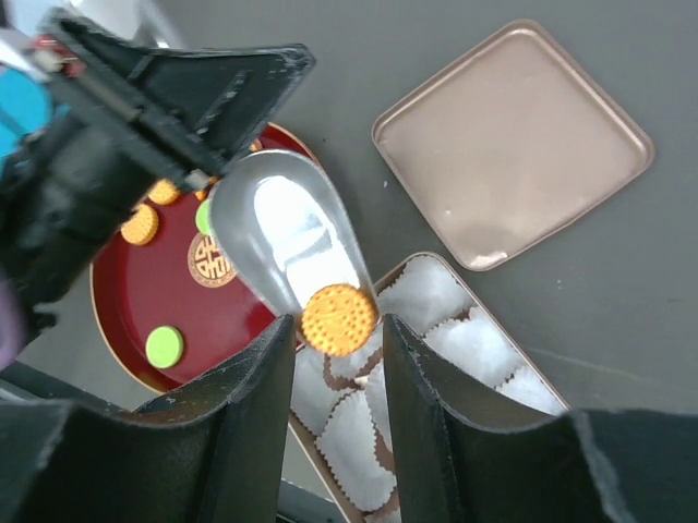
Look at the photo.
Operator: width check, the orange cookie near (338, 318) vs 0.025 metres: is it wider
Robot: yes
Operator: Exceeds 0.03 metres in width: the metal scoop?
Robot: yes
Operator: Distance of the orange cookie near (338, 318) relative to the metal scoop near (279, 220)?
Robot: around 0.073 metres
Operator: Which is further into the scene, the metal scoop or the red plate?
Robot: the red plate
